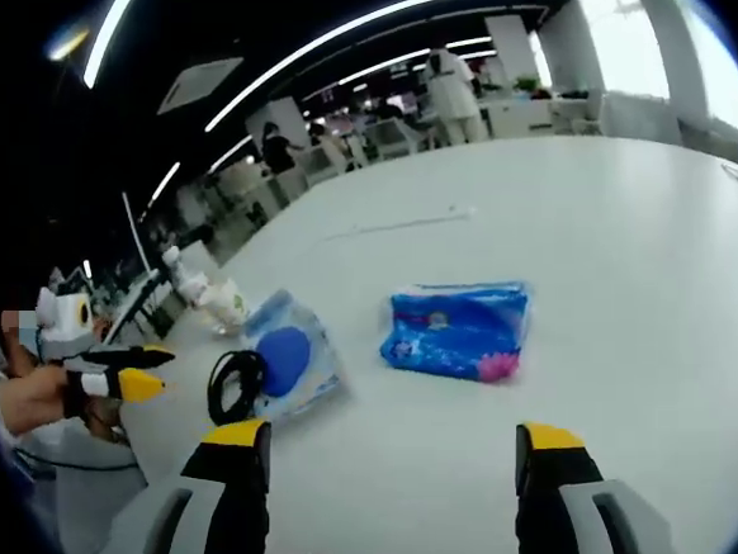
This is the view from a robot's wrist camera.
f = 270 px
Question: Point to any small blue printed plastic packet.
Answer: <455, 327>

